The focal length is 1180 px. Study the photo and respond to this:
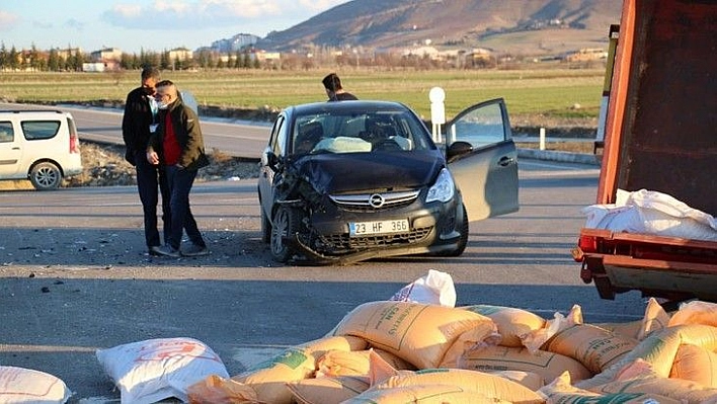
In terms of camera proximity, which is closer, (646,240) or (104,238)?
(646,240)

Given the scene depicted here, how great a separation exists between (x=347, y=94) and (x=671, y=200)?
698 cm

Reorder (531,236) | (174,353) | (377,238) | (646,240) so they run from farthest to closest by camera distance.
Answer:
(531,236), (377,238), (646,240), (174,353)

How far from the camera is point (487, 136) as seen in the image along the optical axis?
1257cm

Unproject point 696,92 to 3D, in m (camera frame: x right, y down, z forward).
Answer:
(2.70, -0.87, 9.43)

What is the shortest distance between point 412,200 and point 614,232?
3.62 meters

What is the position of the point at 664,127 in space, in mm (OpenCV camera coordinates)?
(2455, -601, 9469)

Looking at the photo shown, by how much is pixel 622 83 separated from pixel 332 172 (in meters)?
3.42

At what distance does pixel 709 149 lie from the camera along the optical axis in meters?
9.38

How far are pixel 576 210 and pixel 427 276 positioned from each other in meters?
9.48

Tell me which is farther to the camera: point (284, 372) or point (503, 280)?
point (503, 280)

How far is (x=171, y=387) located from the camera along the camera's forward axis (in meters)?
6.42

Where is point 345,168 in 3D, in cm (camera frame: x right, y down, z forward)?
(-12, -33, 1154)

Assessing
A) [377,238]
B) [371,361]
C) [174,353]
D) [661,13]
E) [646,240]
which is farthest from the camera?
[377,238]

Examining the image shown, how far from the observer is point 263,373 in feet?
19.3

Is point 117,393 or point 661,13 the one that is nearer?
point 117,393

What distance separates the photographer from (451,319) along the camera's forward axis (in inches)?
248

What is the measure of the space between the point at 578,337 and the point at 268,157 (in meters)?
6.69

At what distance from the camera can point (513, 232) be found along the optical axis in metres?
14.1

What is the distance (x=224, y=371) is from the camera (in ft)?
21.7

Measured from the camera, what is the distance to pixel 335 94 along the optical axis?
564 inches

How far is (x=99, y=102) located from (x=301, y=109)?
5579 centimetres

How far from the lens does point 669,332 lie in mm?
5859
